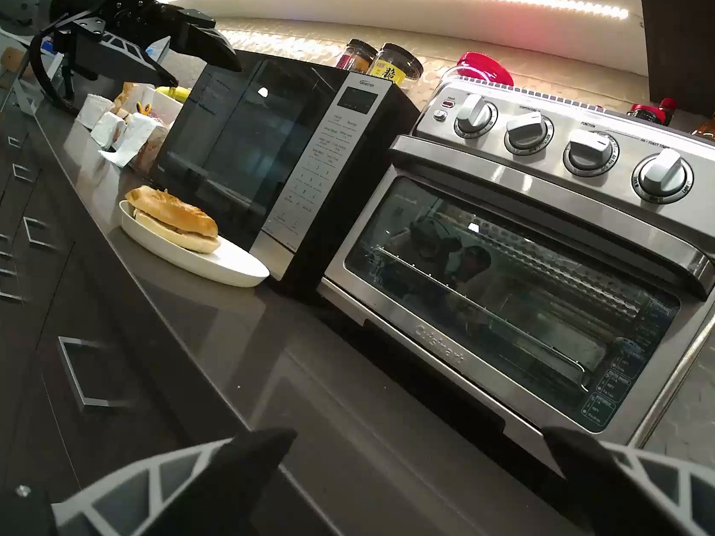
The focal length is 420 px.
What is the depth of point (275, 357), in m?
0.334
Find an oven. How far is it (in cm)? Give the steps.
Pixel: (563, 296)
Edge pixels: (470, 394), (618, 116)
Span in the image = √((618 - 470)² + (394 - 116)²) = 315 px
Physical span ≈ 29.7 cm
Depth = focal length · physical span / span in the image = 420 · 29.7 / 315 = 39.6 cm
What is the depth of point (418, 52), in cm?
98.2
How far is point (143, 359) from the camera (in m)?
0.304
